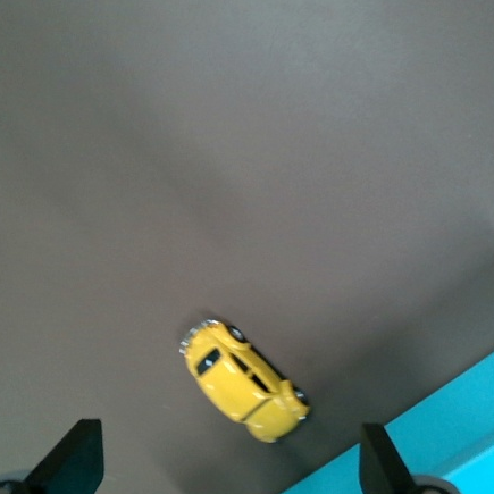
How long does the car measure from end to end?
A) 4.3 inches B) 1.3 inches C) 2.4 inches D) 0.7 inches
A) 4.3 inches
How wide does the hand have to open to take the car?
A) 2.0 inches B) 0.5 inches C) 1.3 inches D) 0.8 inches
A) 2.0 inches
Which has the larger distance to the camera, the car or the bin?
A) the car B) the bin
A) the car
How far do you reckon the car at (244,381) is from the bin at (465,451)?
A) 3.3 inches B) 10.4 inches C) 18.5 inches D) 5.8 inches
D) 5.8 inches
